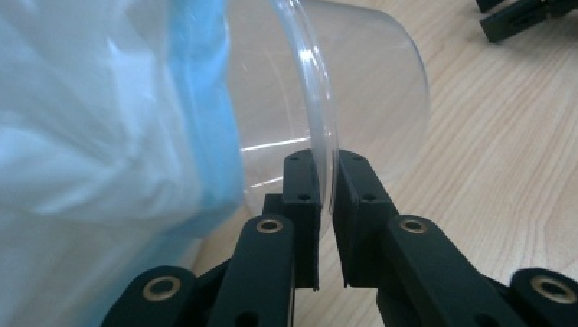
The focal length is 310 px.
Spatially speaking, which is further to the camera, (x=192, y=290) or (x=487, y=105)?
(x=487, y=105)

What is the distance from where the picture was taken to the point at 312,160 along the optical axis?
102mm

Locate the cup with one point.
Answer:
[371, 87]

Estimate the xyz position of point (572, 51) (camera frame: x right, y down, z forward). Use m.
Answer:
(0.229, -0.091, 0.248)

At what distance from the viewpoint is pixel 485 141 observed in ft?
0.660

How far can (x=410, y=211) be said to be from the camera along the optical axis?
0.175 metres

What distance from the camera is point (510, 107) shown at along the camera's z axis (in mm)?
218

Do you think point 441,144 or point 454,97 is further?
point 454,97

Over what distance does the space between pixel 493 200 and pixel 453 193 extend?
0.022 meters

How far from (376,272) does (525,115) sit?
0.202 m

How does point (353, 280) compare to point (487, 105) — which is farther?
point (487, 105)

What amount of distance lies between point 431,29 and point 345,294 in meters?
0.252

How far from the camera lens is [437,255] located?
61 mm

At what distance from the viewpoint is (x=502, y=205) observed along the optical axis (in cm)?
17.2

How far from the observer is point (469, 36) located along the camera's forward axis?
274 millimetres

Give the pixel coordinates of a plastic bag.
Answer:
[97,139]

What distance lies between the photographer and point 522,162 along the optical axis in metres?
0.189

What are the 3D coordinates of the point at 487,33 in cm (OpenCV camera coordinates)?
(16.5, -10.7, 25.5)

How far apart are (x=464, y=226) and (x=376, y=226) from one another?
0.118 metres
